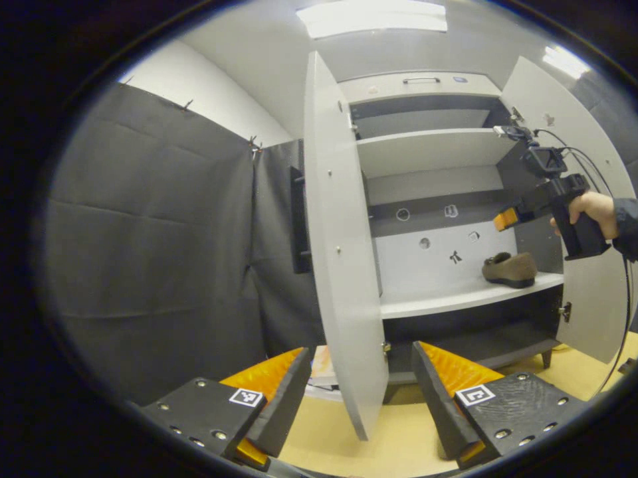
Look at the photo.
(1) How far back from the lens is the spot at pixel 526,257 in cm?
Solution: The z-distance from the camera to the spot at pixel 526,257 is 28.3 centimetres.
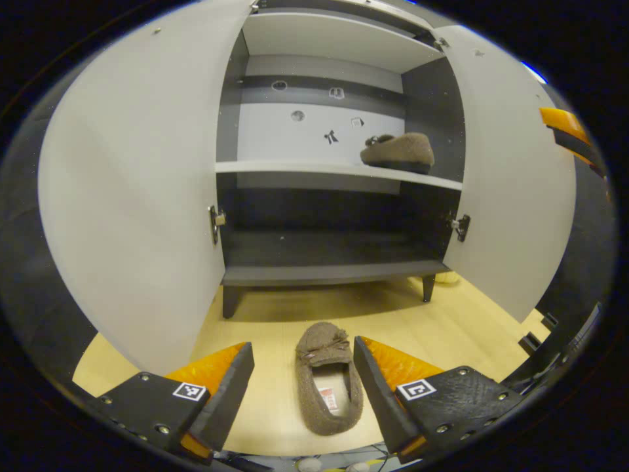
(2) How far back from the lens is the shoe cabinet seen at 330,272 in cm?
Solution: The z-distance from the camera to the shoe cabinet seen at 330,272 is 35.3 centimetres.
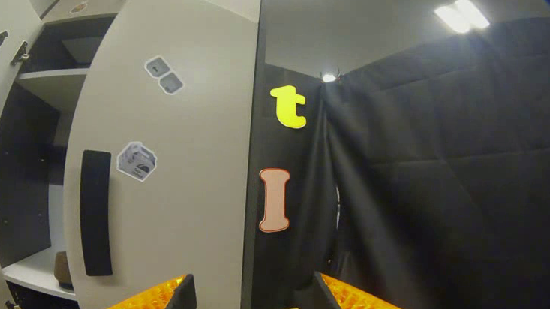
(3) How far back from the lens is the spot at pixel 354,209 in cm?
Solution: The z-distance from the camera to the spot at pixel 354,209 is 104.1 centimetres.
